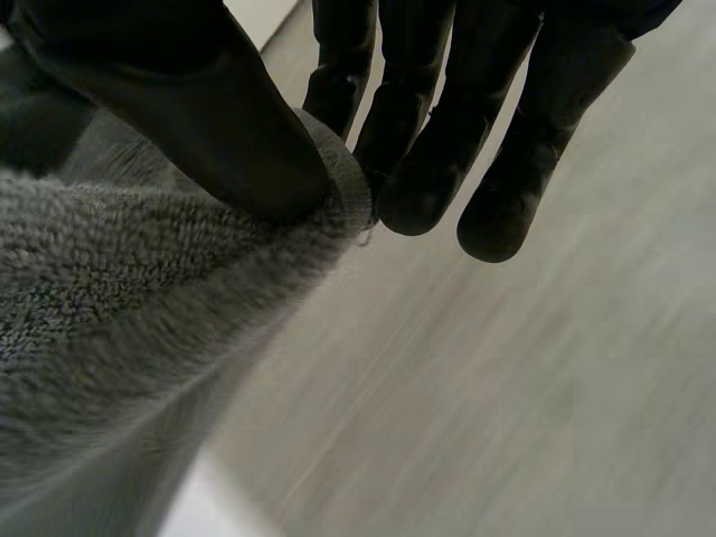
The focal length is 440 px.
(1) Depth estimate for point 291,31, please. Answer in centimeters.
Solution: 75.5cm
(2) Depth estimate for point 377,379, please. Answer in centimeters.
Solution: 60.2cm
(3) Please verify whether the lens is less than 30cm from point 290,458.
Solution: No
